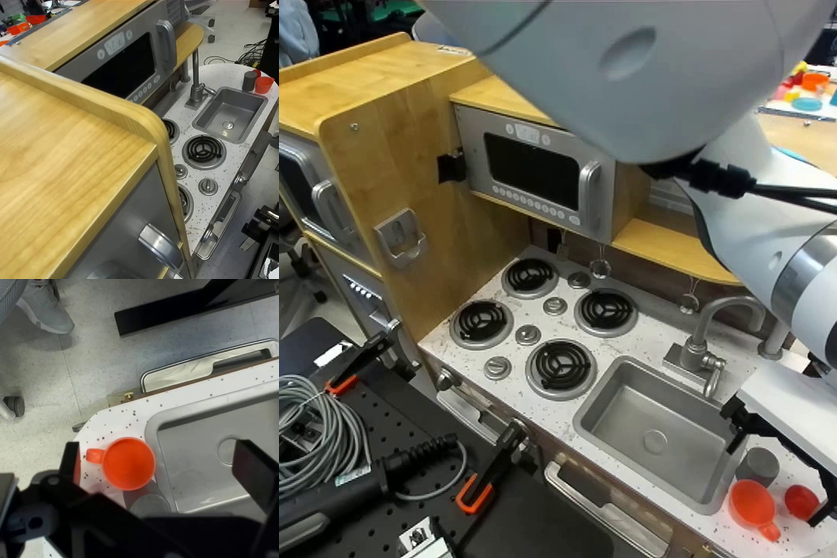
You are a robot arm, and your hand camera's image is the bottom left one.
- Does the camera see the spot at (199, 470) at a greater distance than the grey cylinder at (149, 504)? True or false?
- True.
- Report the depth value at the orange handled cup at (129, 463).
- About 30.6 centimeters.
- The spot at (28, 350) to the grey cylinder at (149, 504), how far?
- About 73.7 centimeters.
- Which of the speckled white toy-kitchen countertop at (115, 423) or the spot at (28, 350) is the shorter distance from the camera?
- The speckled white toy-kitchen countertop at (115, 423).
